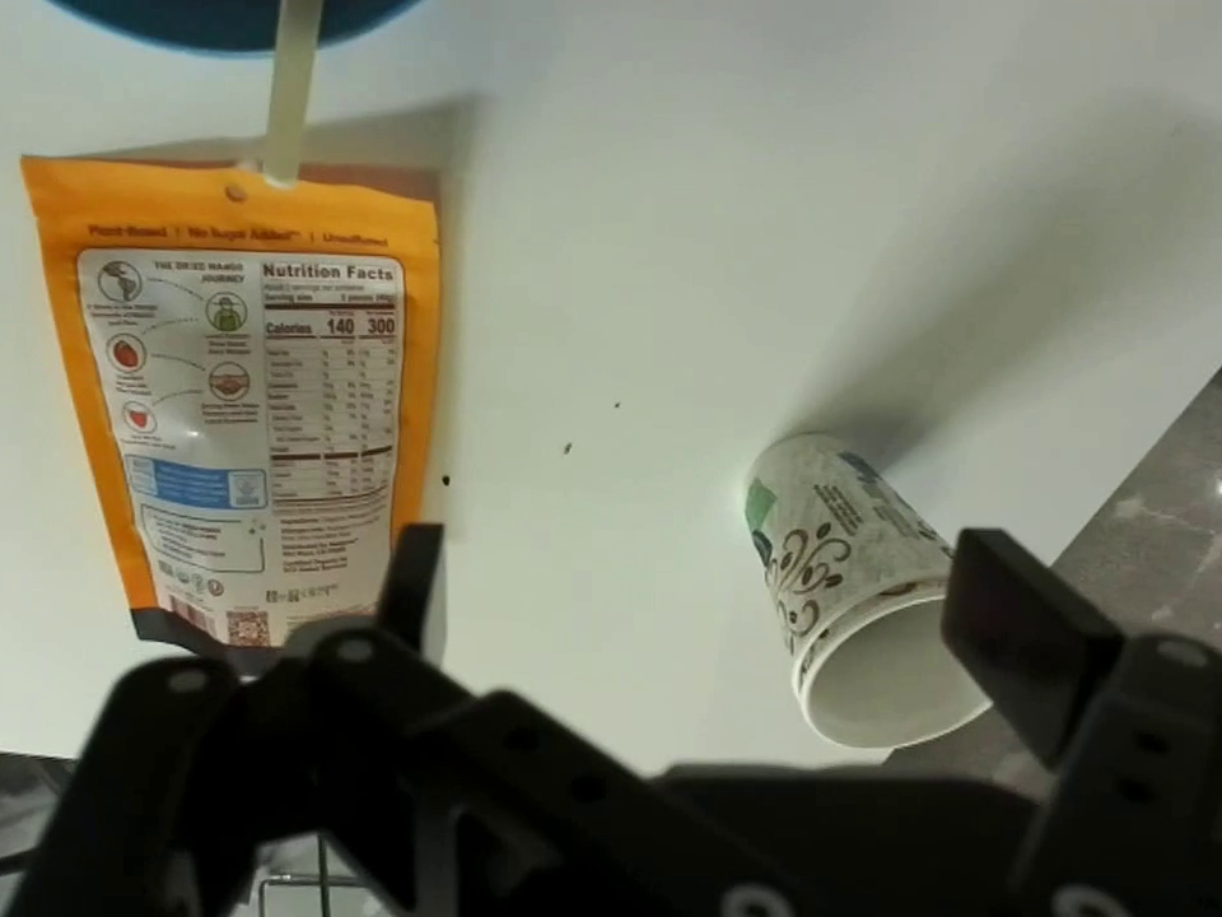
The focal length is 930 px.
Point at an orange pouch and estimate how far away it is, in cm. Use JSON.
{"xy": [255, 420], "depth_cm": 35.7}
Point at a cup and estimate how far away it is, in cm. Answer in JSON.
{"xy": [829, 549], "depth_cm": 36.4}
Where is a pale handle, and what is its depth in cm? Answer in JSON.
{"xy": [290, 107], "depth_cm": 24.5}
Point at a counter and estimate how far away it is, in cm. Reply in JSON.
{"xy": [586, 293], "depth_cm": 37.8}
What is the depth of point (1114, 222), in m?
0.39
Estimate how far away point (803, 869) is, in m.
0.08
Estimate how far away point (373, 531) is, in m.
0.39
